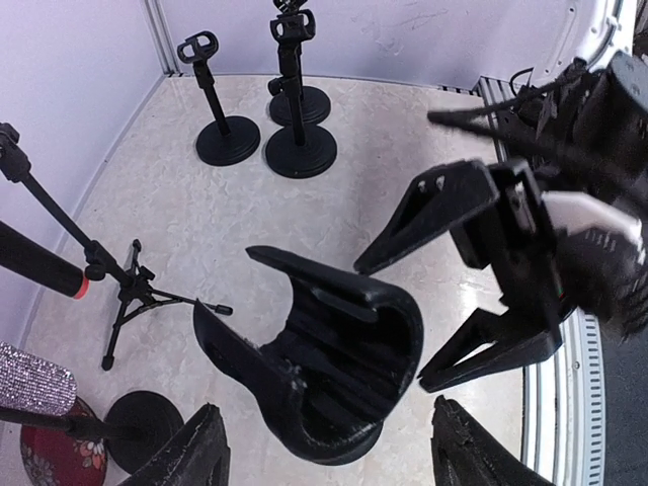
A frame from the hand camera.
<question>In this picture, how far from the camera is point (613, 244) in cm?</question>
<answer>11.1 centimeters</answer>
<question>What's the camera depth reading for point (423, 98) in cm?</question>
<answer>64.3 centimeters</answer>
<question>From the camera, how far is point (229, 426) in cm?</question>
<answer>36.0 centimeters</answer>
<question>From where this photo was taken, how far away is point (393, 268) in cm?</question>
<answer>45.8 centimeters</answer>
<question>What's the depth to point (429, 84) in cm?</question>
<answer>74.1 centimeters</answer>
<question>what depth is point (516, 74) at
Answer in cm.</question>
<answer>66.4 centimeters</answer>
